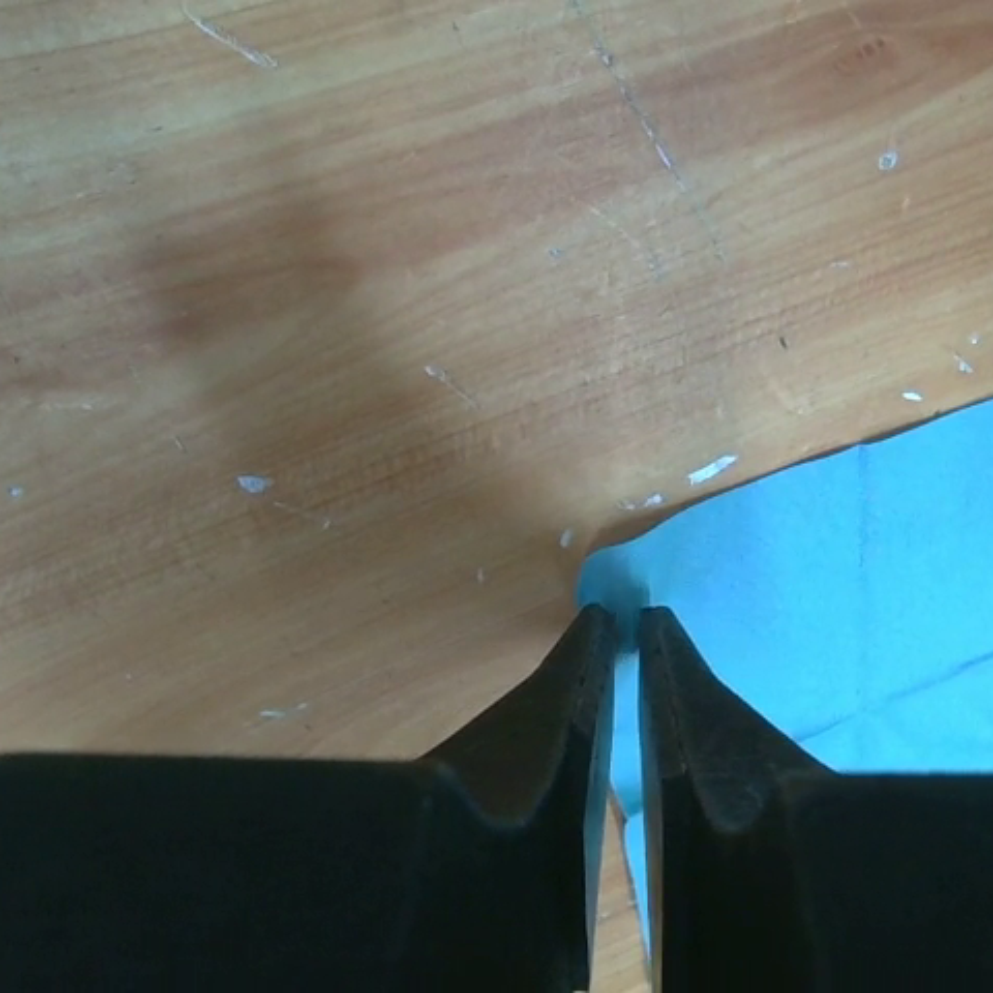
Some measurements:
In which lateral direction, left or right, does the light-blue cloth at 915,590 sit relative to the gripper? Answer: right
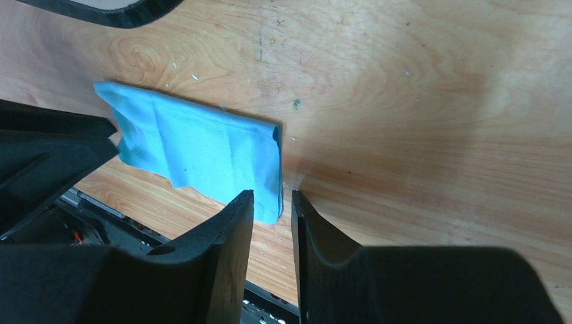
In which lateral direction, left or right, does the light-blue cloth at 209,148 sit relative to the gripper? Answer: left
